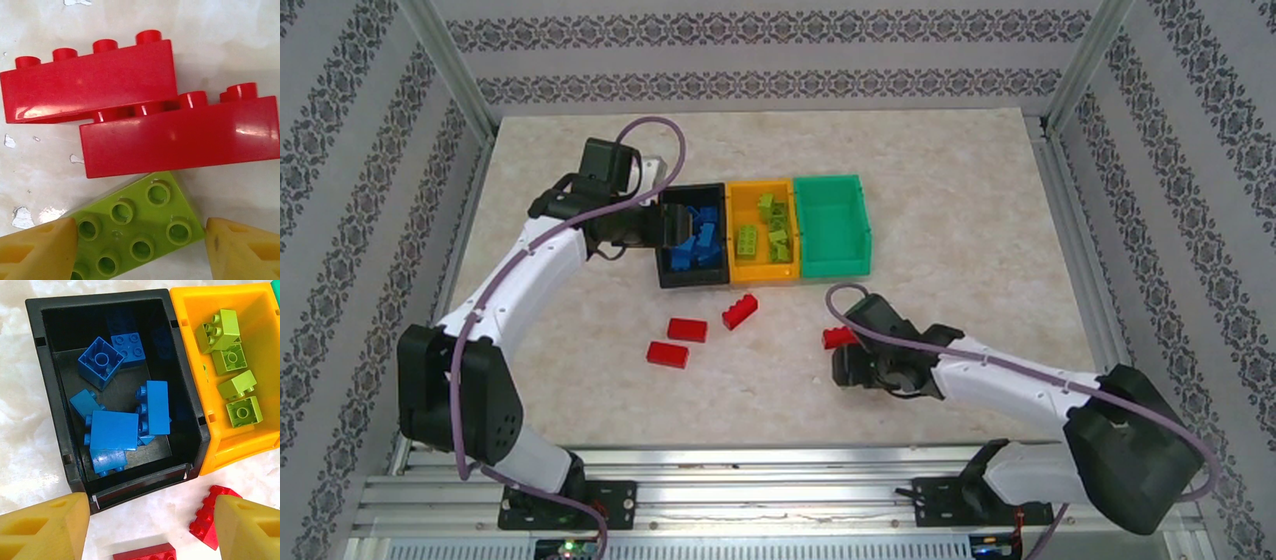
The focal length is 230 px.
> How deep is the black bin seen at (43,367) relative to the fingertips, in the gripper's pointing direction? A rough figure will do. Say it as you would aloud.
Ten centimetres
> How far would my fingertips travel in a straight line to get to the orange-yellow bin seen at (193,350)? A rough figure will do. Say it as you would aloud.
Fifteen centimetres
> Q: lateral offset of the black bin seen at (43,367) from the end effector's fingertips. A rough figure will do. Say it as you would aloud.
Eight centimetres to the left
